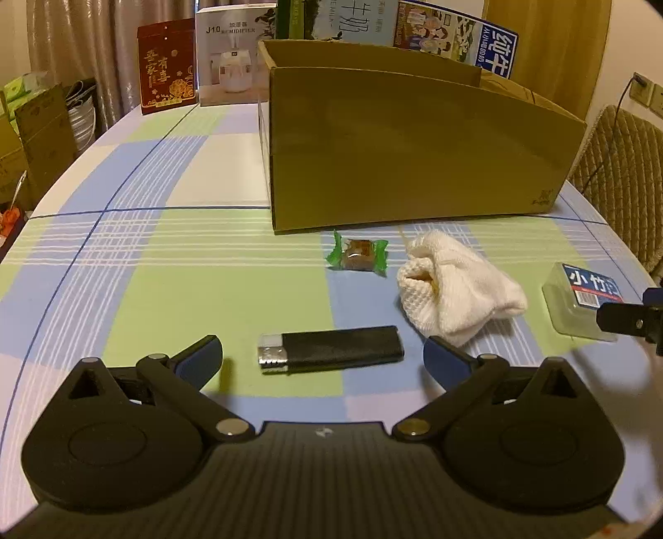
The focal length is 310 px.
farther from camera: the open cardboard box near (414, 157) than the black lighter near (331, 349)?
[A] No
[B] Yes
[B] Yes

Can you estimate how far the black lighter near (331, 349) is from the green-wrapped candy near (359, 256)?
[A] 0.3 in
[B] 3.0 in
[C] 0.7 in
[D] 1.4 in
[B] 3.0 in

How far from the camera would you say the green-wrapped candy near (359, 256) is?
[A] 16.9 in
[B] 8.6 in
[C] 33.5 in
[B] 8.6 in

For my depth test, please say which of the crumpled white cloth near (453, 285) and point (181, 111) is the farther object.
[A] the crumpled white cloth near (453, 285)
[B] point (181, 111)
[B] point (181, 111)

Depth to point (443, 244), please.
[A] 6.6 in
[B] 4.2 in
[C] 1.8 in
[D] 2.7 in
[A] 6.6 in

